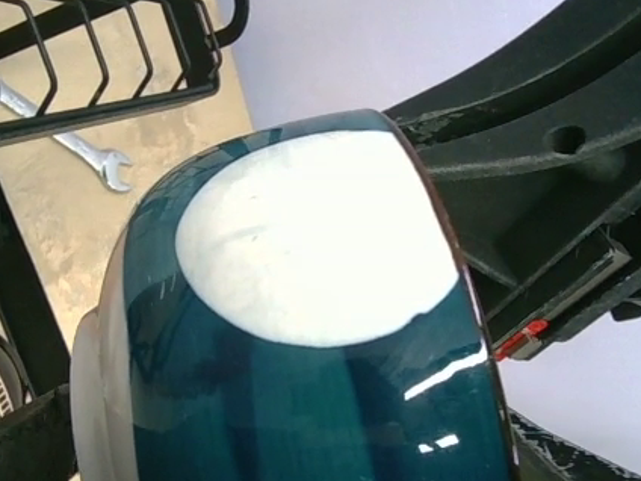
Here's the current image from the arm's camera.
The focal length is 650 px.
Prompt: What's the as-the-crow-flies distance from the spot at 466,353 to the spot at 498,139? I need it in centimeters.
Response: ~8.8 centimeters

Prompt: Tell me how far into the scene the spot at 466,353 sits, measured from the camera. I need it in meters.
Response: ~0.084 meters

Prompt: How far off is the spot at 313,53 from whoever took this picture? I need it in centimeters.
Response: ~72.1 centimeters

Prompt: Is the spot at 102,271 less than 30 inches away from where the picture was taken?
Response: yes

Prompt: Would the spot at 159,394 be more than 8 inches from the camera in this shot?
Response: no

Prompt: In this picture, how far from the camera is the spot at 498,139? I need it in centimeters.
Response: ~15.9 centimeters

